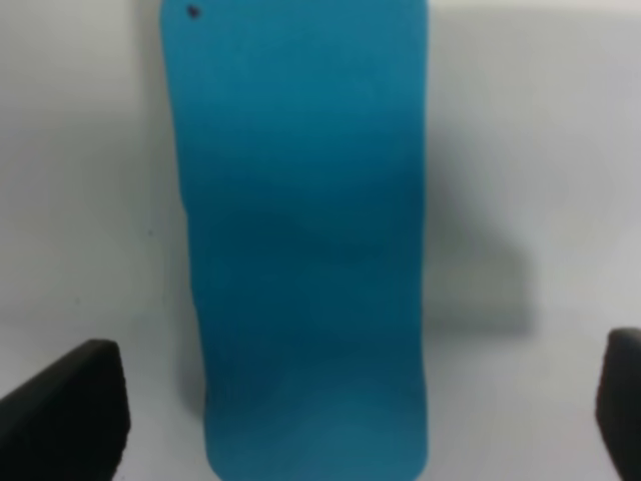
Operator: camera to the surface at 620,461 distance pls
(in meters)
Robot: 0.119 meters
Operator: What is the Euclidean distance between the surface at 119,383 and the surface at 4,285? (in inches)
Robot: 1.9 inches
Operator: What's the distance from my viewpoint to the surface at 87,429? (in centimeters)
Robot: 10.9 centimeters
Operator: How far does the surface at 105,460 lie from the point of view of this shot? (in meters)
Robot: 0.116 meters
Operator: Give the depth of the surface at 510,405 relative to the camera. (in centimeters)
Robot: 15.7 centimeters
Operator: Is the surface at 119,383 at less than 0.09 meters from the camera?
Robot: No
